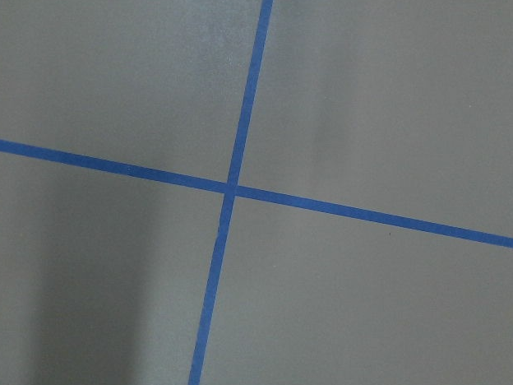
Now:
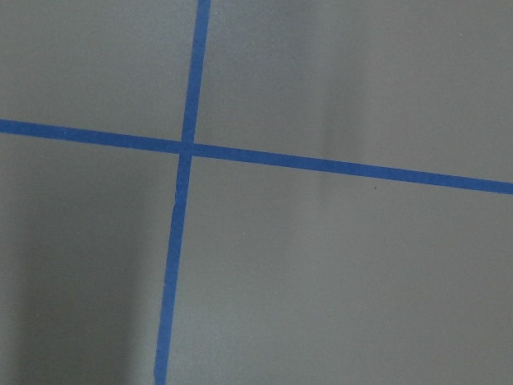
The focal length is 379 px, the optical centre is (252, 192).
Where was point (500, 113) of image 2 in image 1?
[457, 166]
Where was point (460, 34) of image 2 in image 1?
[428, 96]
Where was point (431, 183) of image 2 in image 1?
[396, 224]
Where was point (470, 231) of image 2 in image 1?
[427, 267]
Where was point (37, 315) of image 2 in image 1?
[28, 329]
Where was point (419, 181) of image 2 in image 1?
[387, 221]
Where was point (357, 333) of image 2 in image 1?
[326, 354]
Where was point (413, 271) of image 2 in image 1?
[378, 301]
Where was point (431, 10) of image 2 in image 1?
[404, 73]
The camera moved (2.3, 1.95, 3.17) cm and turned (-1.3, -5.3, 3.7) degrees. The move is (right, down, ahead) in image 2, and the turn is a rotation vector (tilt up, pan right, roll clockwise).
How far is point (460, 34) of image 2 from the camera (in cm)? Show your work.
In image 1: (428, 96)
Lens distortion: small
With the camera's turn undone = (428, 96) rotated by (1.3, 5.3, -3.7) degrees = (467, 69)
Disparity in y = 69 - 34 = 35 px
Pixels from centre = 69 - 192 = -123 px
Depth = (focal length · move down - pixels from centre · move ahead) / disparity = (379 · 1.95 - (-123) · 3.17) / 35 = (739.05 - (-389.91)) / 35 = 1128.96 / 35 = 32.3 cm
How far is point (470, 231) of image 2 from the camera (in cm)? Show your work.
In image 1: (427, 267)
Lens distortion: small
With the camera's turn undone = (427, 267) rotated by (1.3, 5.3, -3.7) degrees = (475, 248)
Disparity in y = 248 - 231 = 17 px
Pixels from centre = 248 - 192 = 56 px
Depth = (focal length · move down - pixels from centre · move ahead) / disparity = (379 · 1.95 - 56 · 3.17) / 17 = (739.05 - 177.52) / 17 = 561.53 / 17 = 33.0 cm
